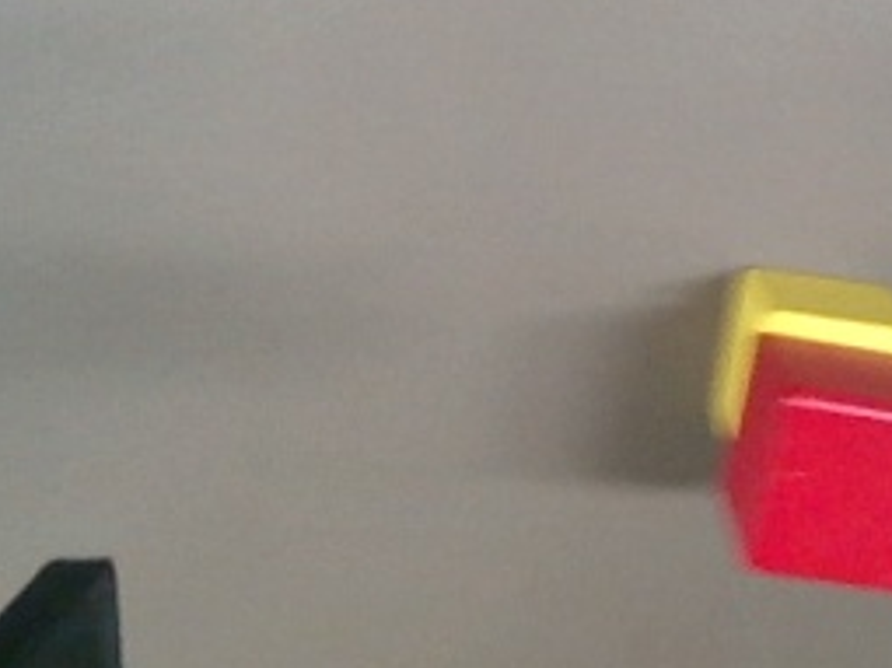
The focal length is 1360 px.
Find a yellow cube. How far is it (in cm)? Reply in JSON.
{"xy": [816, 323], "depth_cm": 38.8}
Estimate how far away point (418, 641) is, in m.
0.449
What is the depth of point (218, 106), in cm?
41.7
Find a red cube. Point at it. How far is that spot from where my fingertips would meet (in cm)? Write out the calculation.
Where the fingertips would meet: pixel (520, 649), depth: about 16.4 cm
Red cube: pixel (848, 466), depth: about 34.6 cm
Ahead = object depth - fingertip depth = 34.6 - 16.4 = 18.2 cm
Right of the fingertips: about 7.2 cm
Down from the fingertips: about 2.2 cm
Total distance = sqrt(ahead^2 + right^2 + down^2) = sqrt(18.2^2 + 7.2^2 + 2.2^2) = 19.7 cm
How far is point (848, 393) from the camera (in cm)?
34.7
